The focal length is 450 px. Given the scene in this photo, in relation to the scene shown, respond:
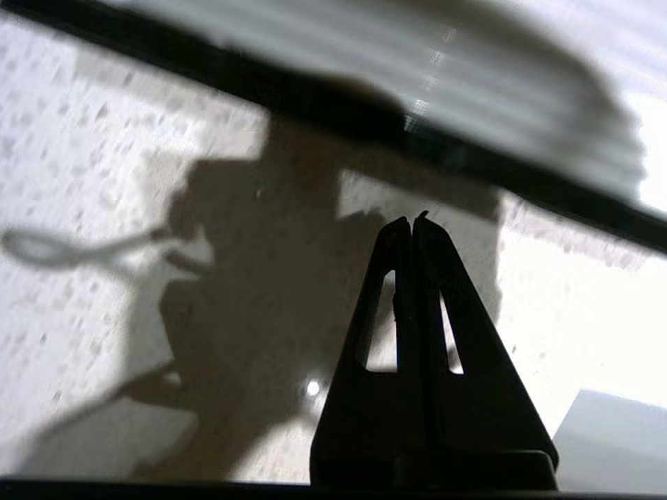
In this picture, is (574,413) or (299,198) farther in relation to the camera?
(574,413)

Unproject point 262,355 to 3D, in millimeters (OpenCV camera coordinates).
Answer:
(-30, 45, 197)

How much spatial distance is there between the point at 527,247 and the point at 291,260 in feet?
0.319

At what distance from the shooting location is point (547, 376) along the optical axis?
7.83 inches

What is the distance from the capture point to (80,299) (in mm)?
190

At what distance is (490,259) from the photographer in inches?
7.16

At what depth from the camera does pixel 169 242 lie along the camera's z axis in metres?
0.182

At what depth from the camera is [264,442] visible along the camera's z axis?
0.693 feet

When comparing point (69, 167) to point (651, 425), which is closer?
point (69, 167)

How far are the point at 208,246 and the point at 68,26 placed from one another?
0.087 m

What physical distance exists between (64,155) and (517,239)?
17.6 cm

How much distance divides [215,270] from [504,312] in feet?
0.401

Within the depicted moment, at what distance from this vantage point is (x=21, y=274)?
7.37 inches

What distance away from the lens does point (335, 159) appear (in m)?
0.171

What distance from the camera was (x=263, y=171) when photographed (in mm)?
173

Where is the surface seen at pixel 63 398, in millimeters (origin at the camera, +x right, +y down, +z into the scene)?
(-117, 65, 205)

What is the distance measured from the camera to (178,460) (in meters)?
0.216

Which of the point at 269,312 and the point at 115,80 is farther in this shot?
the point at 269,312

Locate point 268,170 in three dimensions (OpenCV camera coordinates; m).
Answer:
(-0.024, -0.030, 0.173)

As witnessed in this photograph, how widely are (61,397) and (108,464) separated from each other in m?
0.039

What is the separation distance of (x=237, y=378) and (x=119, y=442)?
0.065 m
